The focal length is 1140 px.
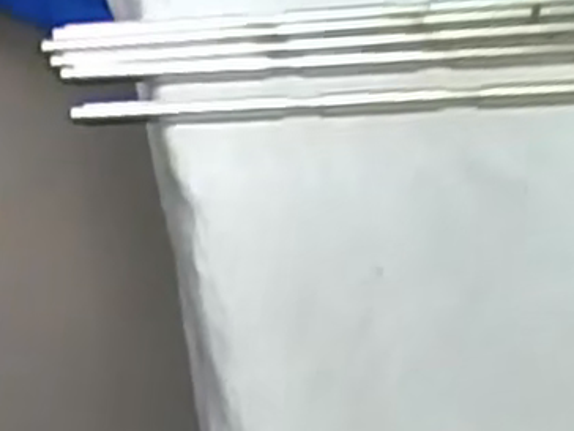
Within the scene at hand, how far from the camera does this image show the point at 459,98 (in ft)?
1.436

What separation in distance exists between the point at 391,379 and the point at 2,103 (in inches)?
45.34

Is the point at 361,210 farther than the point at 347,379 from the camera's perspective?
Yes

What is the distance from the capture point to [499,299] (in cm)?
37.0

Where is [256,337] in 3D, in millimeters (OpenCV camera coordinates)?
(-10, 38, 353)

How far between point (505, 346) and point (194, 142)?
0.133 m

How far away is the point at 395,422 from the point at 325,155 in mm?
114

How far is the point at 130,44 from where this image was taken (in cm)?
44.0

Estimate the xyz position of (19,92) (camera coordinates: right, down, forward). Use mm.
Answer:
(-340, -157, 1421)

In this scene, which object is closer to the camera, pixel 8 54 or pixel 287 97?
pixel 287 97

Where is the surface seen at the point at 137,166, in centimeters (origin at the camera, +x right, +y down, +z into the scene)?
(-17.7, -5.8, 134.1)

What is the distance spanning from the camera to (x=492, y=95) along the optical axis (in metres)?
0.441

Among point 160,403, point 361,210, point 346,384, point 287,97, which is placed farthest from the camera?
point 160,403

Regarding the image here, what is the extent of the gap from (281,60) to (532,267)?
4.98 inches

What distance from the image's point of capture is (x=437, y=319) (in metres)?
0.363

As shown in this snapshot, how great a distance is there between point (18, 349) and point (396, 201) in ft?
3.606

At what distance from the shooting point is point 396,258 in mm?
376

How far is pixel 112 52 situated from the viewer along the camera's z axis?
1.435ft

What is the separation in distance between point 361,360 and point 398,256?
0.044 meters

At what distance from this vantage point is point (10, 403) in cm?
141.7

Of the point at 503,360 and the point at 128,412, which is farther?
the point at 128,412

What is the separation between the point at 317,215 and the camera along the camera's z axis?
1.262 feet

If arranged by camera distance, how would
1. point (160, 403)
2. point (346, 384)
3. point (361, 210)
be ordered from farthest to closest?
point (160, 403)
point (361, 210)
point (346, 384)
